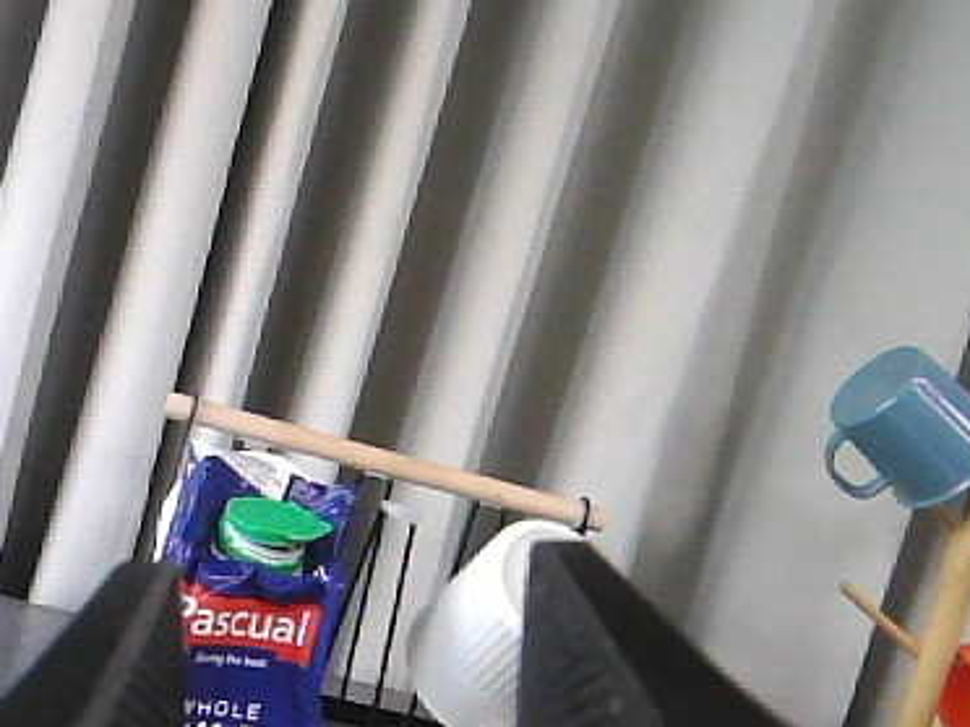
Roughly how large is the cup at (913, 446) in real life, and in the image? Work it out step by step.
Actual size ≈ 9.3 cm
Edge pixels: (841, 385), (965, 489)
Apparent size = √((965 - 841)² + (489 - 385)²) = 162 px
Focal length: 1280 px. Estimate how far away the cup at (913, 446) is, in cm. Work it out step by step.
Depth = focal length · actual size / apparent size = 1280 · 9.3 / 162 = 73.5 cm
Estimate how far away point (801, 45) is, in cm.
81.4
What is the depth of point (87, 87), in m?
0.778
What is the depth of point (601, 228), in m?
0.864
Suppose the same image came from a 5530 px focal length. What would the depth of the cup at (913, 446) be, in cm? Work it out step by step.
Depth = focal length · actual size / apparent size = 5530 · 9.3 / 162 = 317.5 cm
